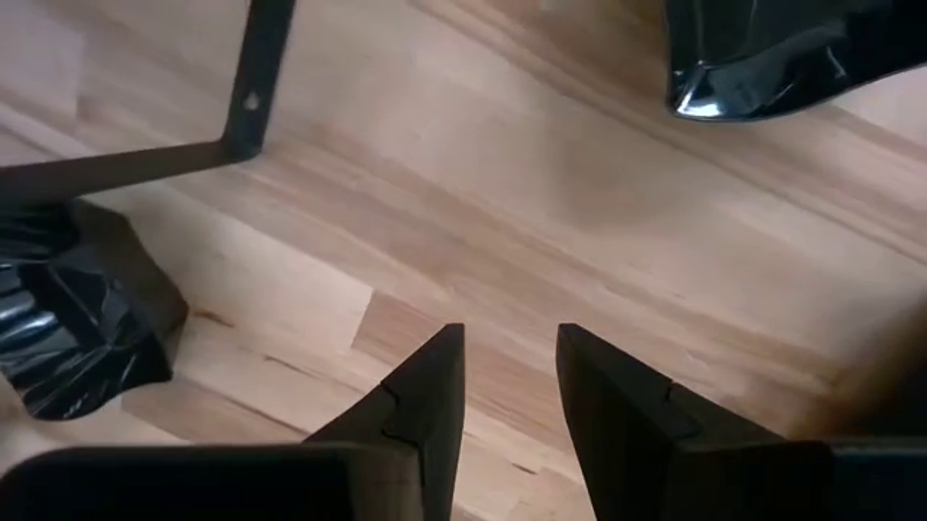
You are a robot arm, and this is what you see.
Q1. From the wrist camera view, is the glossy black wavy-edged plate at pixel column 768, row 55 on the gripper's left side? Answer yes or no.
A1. No.

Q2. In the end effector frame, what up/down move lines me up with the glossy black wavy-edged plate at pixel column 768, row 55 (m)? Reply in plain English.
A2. Estimate: 0.065 m up.

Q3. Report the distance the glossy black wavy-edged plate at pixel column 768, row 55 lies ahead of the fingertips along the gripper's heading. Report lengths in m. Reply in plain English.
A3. About 0.059 m, forward only.

